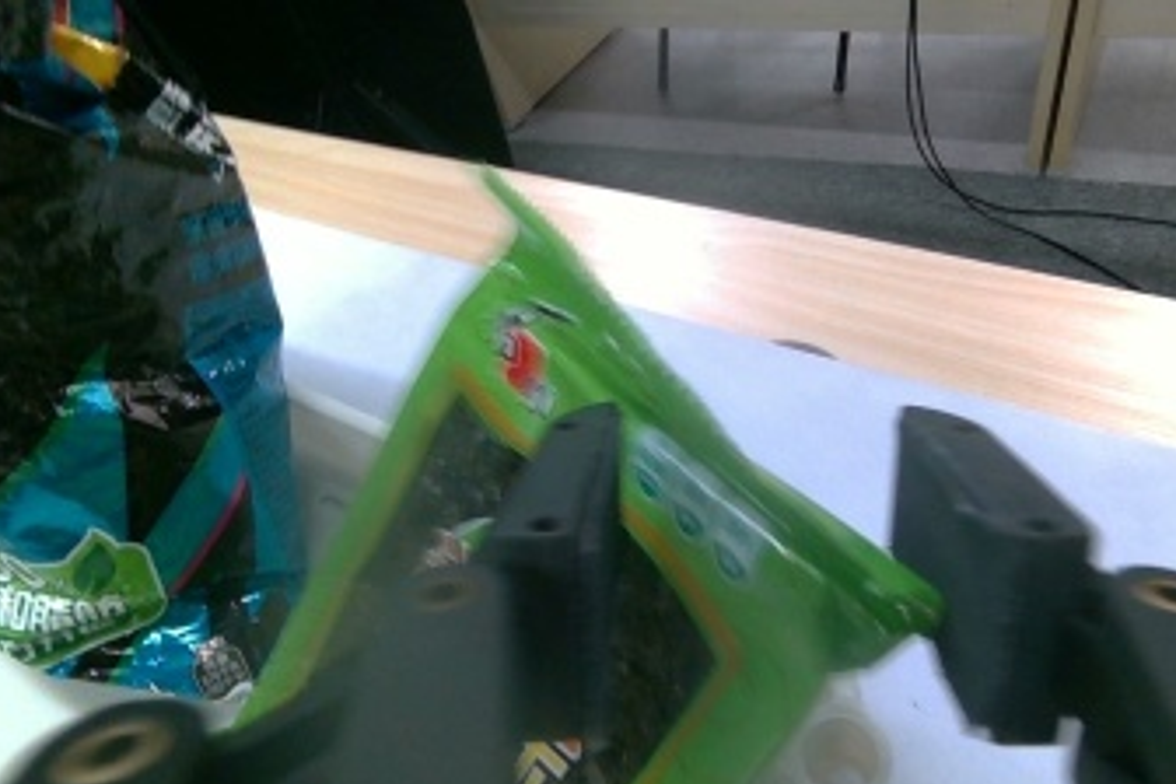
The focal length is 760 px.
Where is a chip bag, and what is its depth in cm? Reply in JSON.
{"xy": [124, 495], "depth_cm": 16.4}
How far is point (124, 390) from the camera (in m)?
0.161
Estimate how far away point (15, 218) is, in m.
0.135
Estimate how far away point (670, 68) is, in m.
1.828
